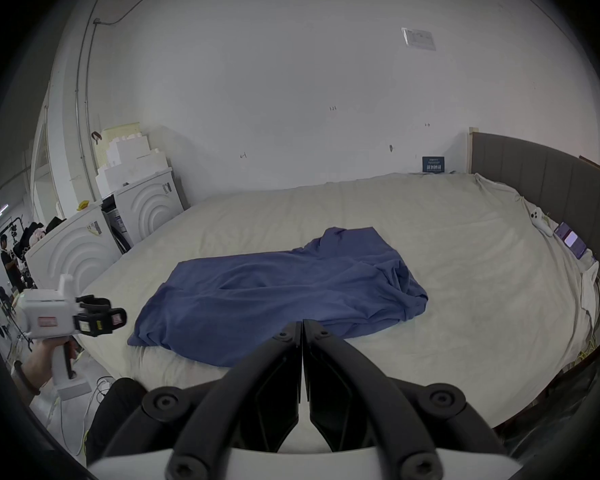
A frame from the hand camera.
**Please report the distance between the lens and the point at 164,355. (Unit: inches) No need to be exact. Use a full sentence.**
The estimated depth of the point at 164,355 from the camera is 11 inches.

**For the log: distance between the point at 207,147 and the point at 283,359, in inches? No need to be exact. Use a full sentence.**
The point at 207,147 and the point at 283,359 are 60 inches apart.

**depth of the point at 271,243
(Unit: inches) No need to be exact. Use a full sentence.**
Seen from the camera, the point at 271,243 lies at a depth of 23 inches.

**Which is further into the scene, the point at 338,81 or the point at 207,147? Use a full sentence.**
Measured from the camera, the farther of the point at 338,81 and the point at 207,147 is the point at 207,147.

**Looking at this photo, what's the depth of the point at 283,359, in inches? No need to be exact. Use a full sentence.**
Along the camera's viewing axis, the point at 283,359 is 3 inches out.

